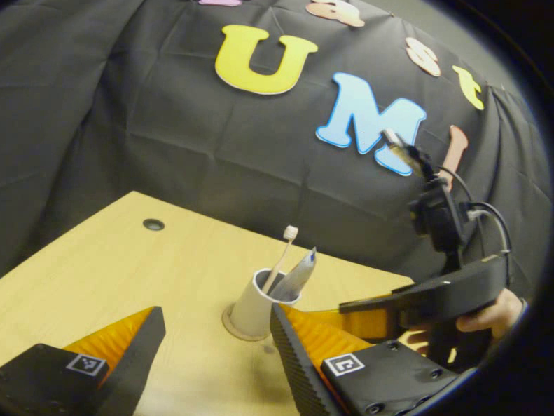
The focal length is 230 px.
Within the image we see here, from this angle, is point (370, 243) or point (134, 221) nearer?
point (134, 221)

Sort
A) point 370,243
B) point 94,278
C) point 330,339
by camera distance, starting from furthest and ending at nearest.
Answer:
point 370,243, point 94,278, point 330,339

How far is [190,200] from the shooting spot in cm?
83.0

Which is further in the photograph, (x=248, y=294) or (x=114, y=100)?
(x=114, y=100)

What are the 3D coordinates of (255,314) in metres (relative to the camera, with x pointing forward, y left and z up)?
(0.332, 0.025, -0.199)

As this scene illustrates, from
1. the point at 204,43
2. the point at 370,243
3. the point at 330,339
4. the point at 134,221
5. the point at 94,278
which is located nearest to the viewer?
the point at 330,339

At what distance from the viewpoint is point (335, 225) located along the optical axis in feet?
3.064

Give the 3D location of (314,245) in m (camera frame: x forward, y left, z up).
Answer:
(0.952, -0.168, -0.178)

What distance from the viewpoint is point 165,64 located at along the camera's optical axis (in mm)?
655

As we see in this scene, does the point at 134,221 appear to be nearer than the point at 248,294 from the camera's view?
No

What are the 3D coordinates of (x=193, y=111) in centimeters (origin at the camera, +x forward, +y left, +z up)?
(73.9, 29.5, 42.1)

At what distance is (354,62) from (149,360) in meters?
1.118

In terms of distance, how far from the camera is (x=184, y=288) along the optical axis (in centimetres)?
39.5

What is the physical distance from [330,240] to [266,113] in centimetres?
64.3

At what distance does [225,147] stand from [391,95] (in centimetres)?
77.2

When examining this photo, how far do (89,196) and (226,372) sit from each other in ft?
3.234

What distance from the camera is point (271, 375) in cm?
27.9

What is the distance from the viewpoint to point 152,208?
2.091 feet

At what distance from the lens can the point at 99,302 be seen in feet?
0.821

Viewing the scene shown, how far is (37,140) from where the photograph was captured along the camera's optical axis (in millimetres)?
422

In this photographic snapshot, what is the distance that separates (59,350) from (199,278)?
42.5cm

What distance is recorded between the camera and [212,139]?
780 mm

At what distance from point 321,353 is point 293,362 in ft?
0.046
